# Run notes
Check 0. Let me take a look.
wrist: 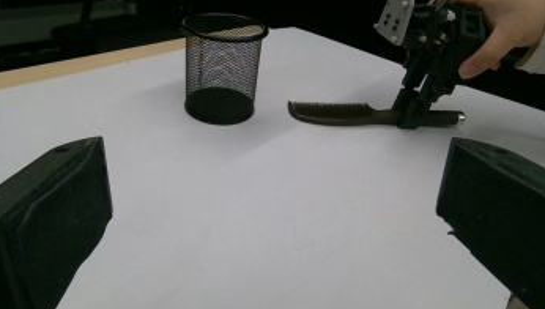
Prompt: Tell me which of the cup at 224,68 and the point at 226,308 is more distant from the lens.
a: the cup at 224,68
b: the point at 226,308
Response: a: the cup at 224,68

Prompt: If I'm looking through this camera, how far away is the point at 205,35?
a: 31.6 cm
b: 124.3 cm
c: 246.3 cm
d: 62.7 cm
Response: a: 31.6 cm

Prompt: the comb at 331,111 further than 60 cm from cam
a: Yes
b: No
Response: b: No

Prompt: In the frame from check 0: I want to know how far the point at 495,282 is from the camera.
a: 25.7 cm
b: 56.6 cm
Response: a: 25.7 cm

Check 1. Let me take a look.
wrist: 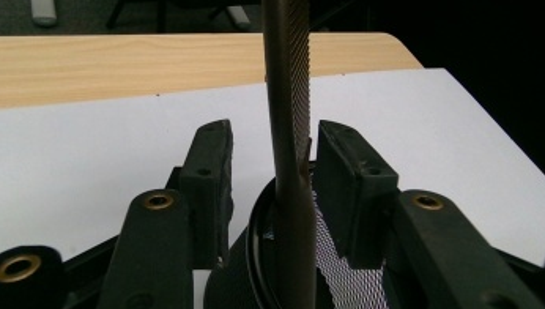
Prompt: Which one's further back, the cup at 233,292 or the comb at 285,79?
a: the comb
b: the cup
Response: b: the cup

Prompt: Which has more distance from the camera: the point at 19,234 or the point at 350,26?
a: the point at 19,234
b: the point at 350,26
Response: b: the point at 350,26

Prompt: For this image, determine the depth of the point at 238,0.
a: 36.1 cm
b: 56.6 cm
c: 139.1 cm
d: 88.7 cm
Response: d: 88.7 cm

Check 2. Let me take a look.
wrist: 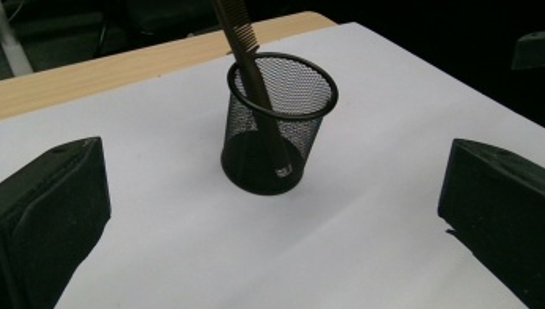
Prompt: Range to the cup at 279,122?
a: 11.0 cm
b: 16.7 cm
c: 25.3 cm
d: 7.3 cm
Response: c: 25.3 cm

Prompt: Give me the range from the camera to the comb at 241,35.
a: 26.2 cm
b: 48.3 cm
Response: a: 26.2 cm

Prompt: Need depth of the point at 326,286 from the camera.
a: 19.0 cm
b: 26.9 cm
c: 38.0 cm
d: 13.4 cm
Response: b: 26.9 cm

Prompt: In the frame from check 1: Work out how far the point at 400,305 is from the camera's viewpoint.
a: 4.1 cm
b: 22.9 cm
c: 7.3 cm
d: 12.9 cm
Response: c: 7.3 cm

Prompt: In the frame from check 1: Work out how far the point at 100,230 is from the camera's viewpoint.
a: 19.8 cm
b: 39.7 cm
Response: a: 19.8 cm

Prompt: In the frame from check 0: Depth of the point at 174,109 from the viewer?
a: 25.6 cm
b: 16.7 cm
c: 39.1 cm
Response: c: 39.1 cm

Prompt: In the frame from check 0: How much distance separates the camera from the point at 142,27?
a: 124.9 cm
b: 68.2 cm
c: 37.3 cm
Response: a: 124.9 cm

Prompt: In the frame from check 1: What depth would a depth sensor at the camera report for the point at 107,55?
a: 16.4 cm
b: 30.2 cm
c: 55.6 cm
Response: b: 30.2 cm

